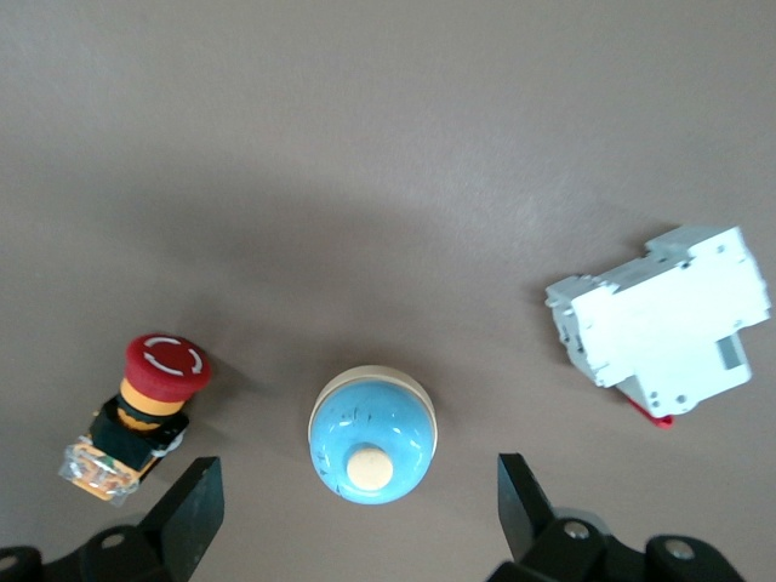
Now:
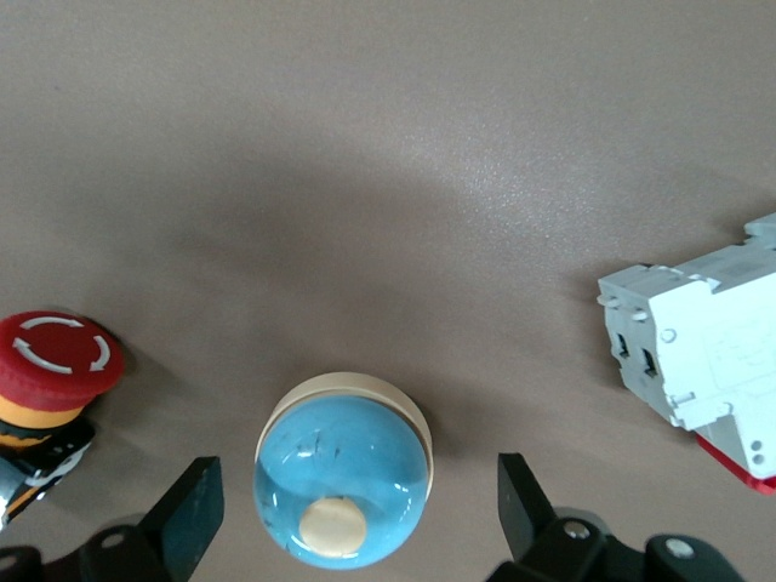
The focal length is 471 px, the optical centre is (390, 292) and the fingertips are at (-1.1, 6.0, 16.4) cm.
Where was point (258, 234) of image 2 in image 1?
[300, 267]
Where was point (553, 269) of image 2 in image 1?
[513, 282]
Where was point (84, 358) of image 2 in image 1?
[186, 364]
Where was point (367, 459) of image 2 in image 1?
[390, 423]
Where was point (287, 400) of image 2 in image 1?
[330, 387]
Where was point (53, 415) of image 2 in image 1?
[170, 405]
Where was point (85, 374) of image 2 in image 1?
[189, 375]
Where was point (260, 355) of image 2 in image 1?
[306, 357]
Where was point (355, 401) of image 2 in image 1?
[379, 384]
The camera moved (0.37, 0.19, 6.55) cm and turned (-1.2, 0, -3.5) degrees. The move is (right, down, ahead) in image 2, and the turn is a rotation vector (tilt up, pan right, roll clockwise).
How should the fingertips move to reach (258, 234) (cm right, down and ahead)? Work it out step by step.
Same point in image 1: (300, 267)
Lens distortion: small
Without the rotation = (300, 267) rotated by (1.2, 0, 3.5) degrees = (302, 252)
Disparity in x = 302 - 258 = 44 px
Pixels from centre = 302 - 390 = -88 px
Depth = (focal length × move right - pixels from centre × move ahead) / disparity = (471 × 0.37 - (-88) × 6.55) / 44 = (174.27 - (-576.4)) / 44 = 750.67 / 44 = 17.1 cm
Right of the camera = (x - centre x) × depth / focal length = (258 - 390) × 17.1 / 471 = -4.8 cm
Down from the camera = (y - centre y) × depth / focal length = (234 - 292) × 17.1 / 471 = -2.1 cm
From the fingertips = (right, down, depth) - fingertips = (-4.8, -2.1, 17.1) - (-1.1, 6.0, 16.4) = (-3.7, -8.1, 0.7) cm
Between the fingers? no
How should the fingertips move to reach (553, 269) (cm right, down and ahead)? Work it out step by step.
Same point in image 1: (513, 282)
Lens distortion: small
Without the rotation = (513, 282) rotated by (1.2, 0, 3.5) degrees = (514, 280)
Disparity in x = 514 - 553 = -39 px
Pixels from centre = 514 - 390 = 124 px
Depth = (focal length × move right - pixels from centre × move ahead) / disparity = (471 × 0.37 - 124 × 6.55) / (-39) = (174.27 - 812.2) / (-39) = -637.93 / (-39) = 16.4 cm
Right of the camera = (x - centre x) × depth / focal length = (553 - 390) × 16.4 / 471 = 5.7 cm
Down from the camera = (y - centre y) × depth / focal length = (269 - 292) × 16.4 / 471 = -0.8 cm
From the fingertips = (right, down, depth) - fingertips = (5.7, -0.8, 16.4) - (-1.1, 6.0, 16.4) = (6.8, -6.8, 0.0) cm
Between the fingers? no
